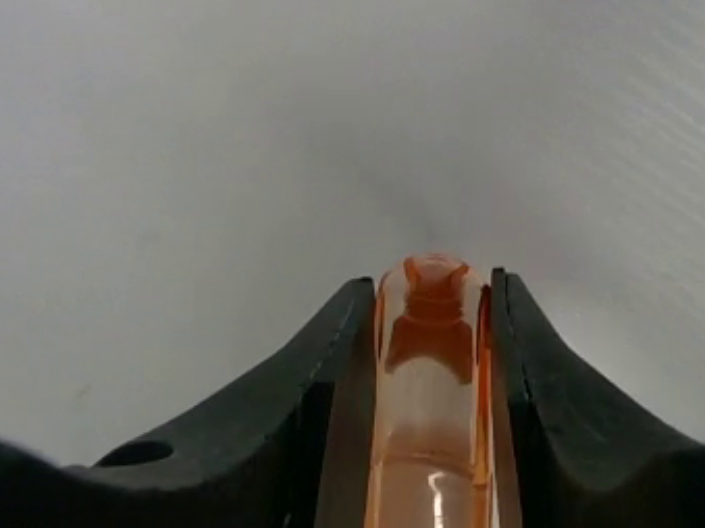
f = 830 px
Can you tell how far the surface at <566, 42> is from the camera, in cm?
17 cm
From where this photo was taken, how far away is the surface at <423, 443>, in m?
0.16 m
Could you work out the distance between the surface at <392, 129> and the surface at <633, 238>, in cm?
6 cm
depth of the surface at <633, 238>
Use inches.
7 in
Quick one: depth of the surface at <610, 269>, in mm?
178 mm
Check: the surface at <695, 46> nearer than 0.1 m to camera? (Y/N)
N
